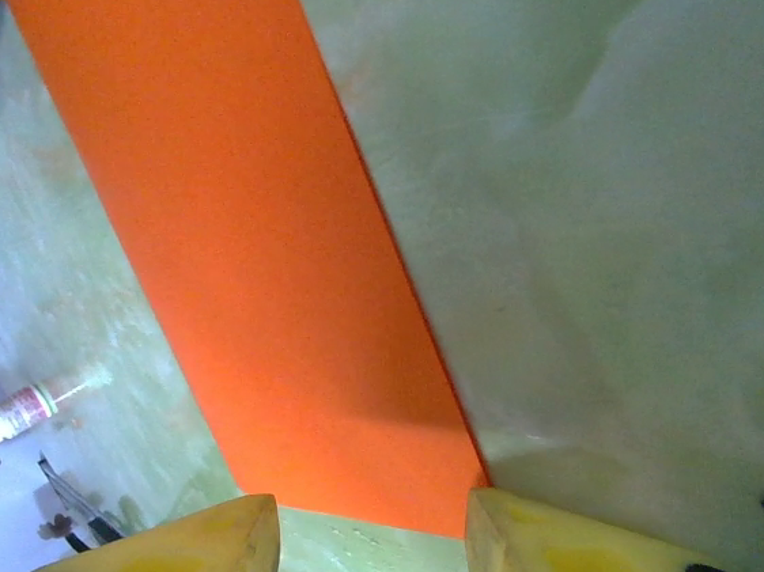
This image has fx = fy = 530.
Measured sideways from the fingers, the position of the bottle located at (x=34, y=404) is 24.7 centimetres to the left.
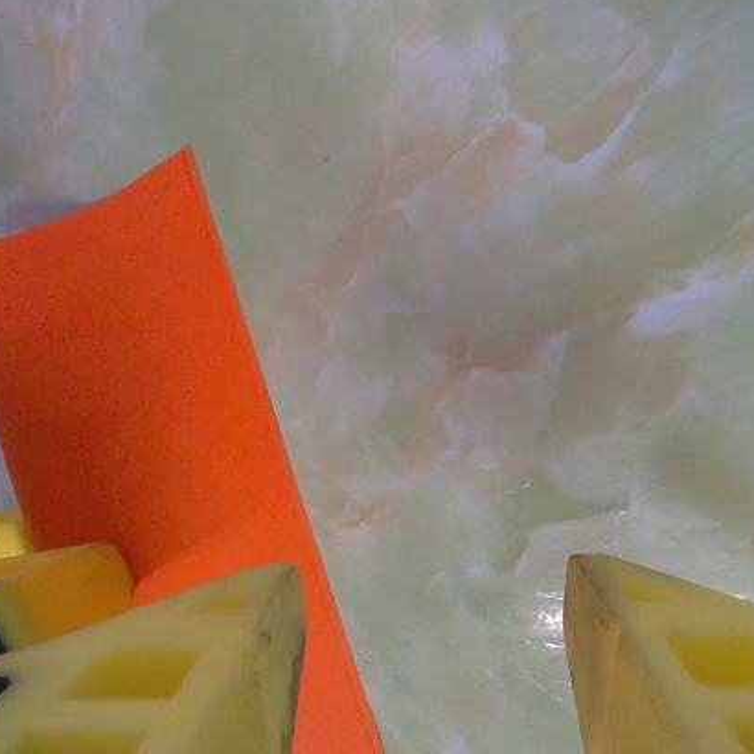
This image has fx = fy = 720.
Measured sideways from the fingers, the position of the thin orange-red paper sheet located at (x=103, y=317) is 8.3 centimetres to the left.
